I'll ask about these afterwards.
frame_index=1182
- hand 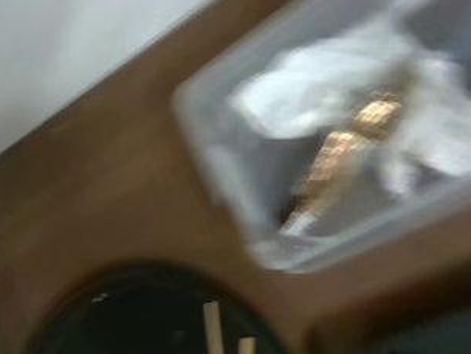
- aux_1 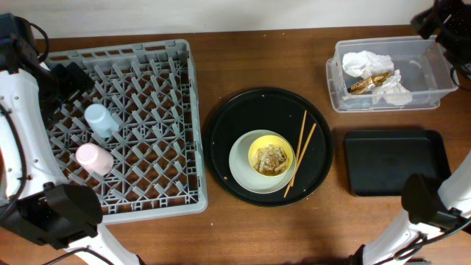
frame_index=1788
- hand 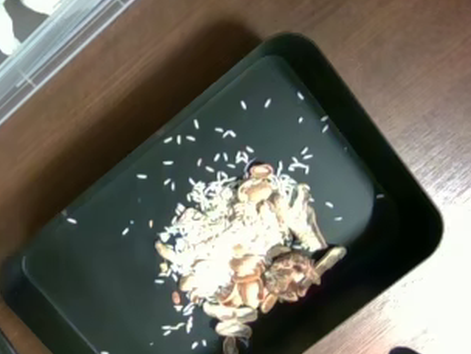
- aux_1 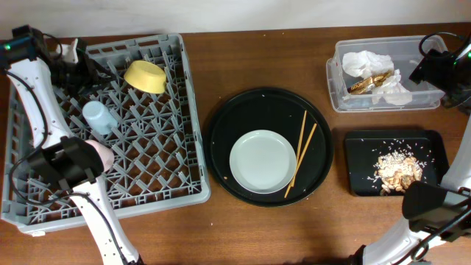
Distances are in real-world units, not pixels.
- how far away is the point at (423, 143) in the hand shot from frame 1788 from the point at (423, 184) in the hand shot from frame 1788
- 3.0 centimeters
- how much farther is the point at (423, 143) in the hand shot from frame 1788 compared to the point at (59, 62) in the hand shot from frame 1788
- 6.1 centimeters
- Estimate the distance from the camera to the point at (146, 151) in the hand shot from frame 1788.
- 36.6 centimeters
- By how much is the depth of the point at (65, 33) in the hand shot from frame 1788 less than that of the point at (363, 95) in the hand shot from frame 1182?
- 15.9 centimeters
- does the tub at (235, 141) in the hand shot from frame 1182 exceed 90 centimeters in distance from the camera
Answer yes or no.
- no
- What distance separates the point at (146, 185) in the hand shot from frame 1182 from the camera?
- 57.6 centimeters
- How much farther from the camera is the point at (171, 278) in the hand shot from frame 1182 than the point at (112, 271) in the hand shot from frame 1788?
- 16.1 centimeters
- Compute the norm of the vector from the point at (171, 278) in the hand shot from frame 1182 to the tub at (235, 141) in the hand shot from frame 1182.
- 15.9 centimeters
